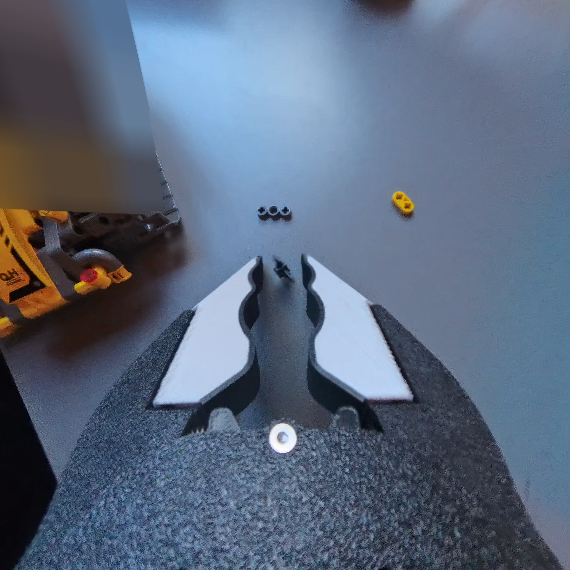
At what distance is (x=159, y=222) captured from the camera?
158mm

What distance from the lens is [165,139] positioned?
0.194 meters

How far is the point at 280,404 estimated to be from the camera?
0.139 metres

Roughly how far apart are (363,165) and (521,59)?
13.8 cm

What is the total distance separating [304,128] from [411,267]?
0.129 m

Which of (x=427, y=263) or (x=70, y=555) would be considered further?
(x=427, y=263)

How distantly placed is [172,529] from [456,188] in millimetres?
203

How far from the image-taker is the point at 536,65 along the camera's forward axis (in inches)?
6.65

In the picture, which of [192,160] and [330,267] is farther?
[192,160]

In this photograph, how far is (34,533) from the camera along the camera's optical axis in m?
0.215

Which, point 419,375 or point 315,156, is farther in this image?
point 315,156

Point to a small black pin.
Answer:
(282,270)

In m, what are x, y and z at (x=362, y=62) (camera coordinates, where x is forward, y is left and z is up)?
(0.188, -0.061, 0.175)

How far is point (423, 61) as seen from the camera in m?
0.181

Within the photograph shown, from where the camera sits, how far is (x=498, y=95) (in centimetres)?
16.7

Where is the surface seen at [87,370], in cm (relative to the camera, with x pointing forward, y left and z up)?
(15.8, 13.0, -5.7)

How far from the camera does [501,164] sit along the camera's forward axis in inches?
6.13

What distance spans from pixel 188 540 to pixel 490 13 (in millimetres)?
337
